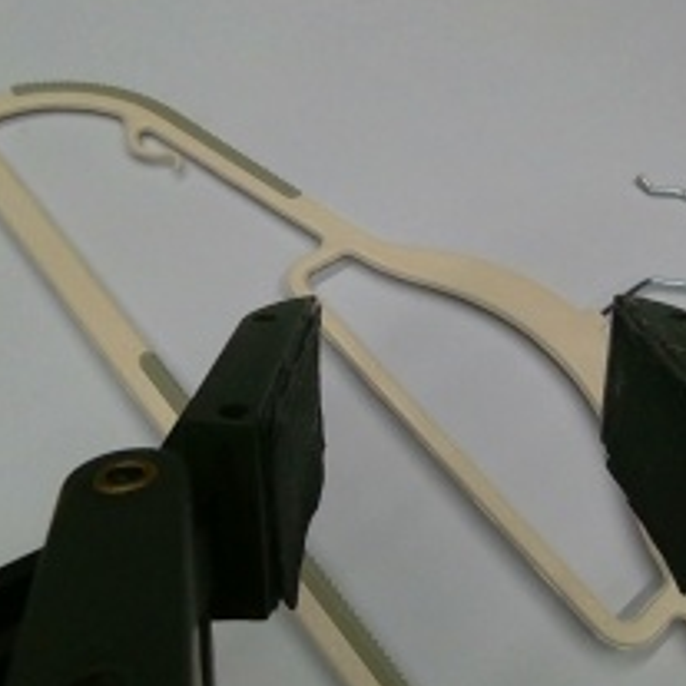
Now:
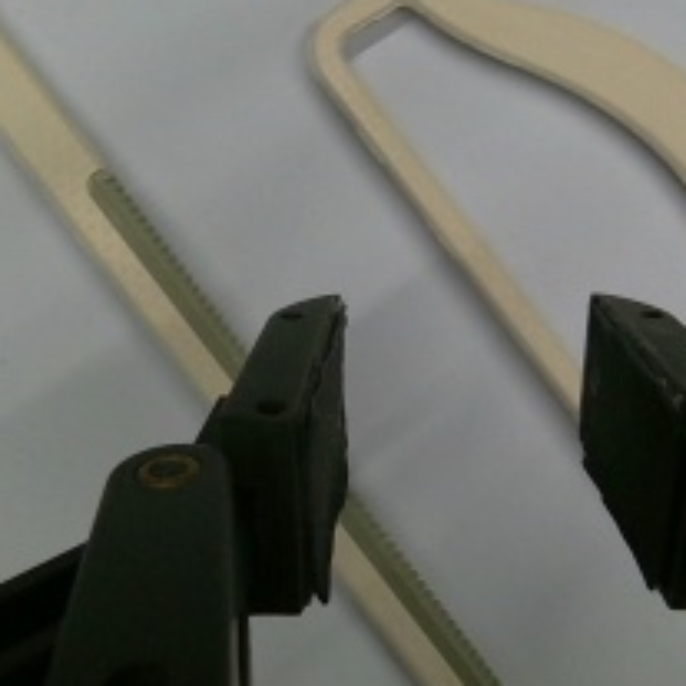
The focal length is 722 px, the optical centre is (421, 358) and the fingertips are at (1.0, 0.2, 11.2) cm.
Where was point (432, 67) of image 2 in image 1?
[371, 293]
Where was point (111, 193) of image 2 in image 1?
[153, 364]
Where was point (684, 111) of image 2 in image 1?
[537, 305]
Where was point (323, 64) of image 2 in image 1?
[295, 290]
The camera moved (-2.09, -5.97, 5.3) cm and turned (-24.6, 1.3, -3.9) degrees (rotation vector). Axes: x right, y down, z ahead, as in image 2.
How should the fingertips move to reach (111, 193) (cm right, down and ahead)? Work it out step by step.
In image 1: (153, 364)
Lens distortion: small
With the camera's turn undone = (153, 364) rotated by (24.6, -1.3, 3.9) degrees = (117, 11)
Shift in y = 11 - 193 = -182 px
Pixels from centre = 11 - 358 = -347 px
Depth = (focal length · move down - pixels from centre · move ahead) / shift = (722 · (-5.97) - (-347) · 5.3) / (-182) = (-4310.34 - (-1839.1)) / (-182) = -2471.24 / (-182) = 13.6 cm
Right of the camera = (x - centre x) · depth / focal length = (111 - 421) · 13.6 / 722 = -5.8 cm
Down from the camera = (y - centre y) · depth / focal length = (193 - 358) · 13.6 / 722 = -3.1 cm
From the fingertips = (right, down, depth) - fingertips = (-5.8, -3.1, 13.6) - (1.0, 0.2, 11.2) = (-6.8, -3.3, 2.4) cm
Is that point where the fingertips would close? no
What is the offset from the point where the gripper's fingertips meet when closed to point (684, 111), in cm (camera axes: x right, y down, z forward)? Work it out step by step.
In image 1: (537, 305)
Lens distortion: small
With the camera's turn undone = (537, 305) rotated by (24.6, -1.3, 3.9) degrees = (550, -29)
Shift in y = -29 - 111 = -140 px
Pixels from centre = -29 - 358 = -387 px
Depth = (focal length · move down - pixels from centre · move ahead) / shift = (722 · (-5.97) - (-387) · 5.3) / (-140) = (-4310.34 - (-2051.1)) / (-140) = -2259.24 / (-140) = 16.1 cm
Right of the camera = (x - centre x) · depth / focal length = (684 - 421) · 16.1 / 722 = 5.9 cm
Down from the camera = (y - centre y) · depth / focal length = (111 - 358) · 16.1 / 722 = -5.5 cm
From the fingertips = (right, down, depth) - fingertips = (5.9, -5.5, 16.1) - (1.0, 0.2, 11.2) = (4.9, -5.7, 4.9) cm
Is that point where the fingertips would close? no
